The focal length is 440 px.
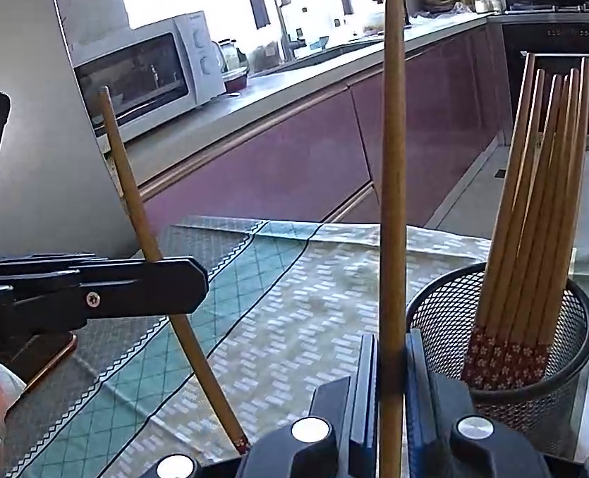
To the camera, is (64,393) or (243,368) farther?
(64,393)

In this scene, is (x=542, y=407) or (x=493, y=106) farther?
(x=493, y=106)

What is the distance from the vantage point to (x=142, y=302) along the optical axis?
136 mm

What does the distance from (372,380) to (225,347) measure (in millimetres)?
280

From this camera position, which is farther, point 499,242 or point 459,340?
point 459,340

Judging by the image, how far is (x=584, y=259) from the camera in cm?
29.6

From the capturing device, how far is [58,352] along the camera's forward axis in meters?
0.416

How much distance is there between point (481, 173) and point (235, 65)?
1303 mm

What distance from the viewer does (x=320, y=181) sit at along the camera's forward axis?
1105mm

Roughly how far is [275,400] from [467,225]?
5.131 feet

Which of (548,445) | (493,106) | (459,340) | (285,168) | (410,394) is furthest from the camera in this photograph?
(493,106)

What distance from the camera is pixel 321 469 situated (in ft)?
0.238

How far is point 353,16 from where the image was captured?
1.985 m

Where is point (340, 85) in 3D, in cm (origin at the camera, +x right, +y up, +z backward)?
(11.2, 41.3, -111.6)

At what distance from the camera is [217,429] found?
28.4cm

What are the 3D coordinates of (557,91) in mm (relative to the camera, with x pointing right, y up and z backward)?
(125, 74, -175)

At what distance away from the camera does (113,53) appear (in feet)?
2.752

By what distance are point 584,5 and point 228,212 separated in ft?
6.761

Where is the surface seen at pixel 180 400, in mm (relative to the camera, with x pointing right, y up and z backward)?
(-95, -125, -319)

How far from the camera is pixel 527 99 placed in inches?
7.21

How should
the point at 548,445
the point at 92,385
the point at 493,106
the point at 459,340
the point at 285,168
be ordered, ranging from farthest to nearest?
the point at 493,106 > the point at 285,168 > the point at 92,385 > the point at 459,340 > the point at 548,445

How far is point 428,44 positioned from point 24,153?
1465 mm

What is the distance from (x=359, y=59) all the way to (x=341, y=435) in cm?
122.3
